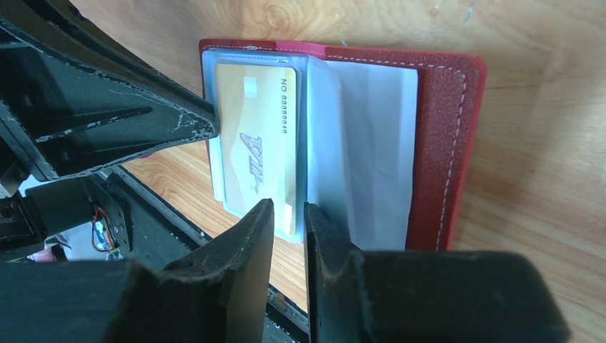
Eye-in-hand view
1. How far apart are the point at [514, 161] and the point at [472, 58] in real space, point to point?
3.6cm
2. Guess how far the point at [501, 36] is from the lens.
9.2cm
3. Now determine: the point at [173, 30] or the point at [472, 58], which is farther from the camera?
the point at [173, 30]
4. I need to know: is the point at [478, 124] nearer the camera than the point at [16, 152] is? Answer yes or no.
yes
5. Camera-to-point at [604, 153] range?
8.6cm
6. I'd like to know the distance between the point at [604, 153] and the point at [478, 124].
3.2cm
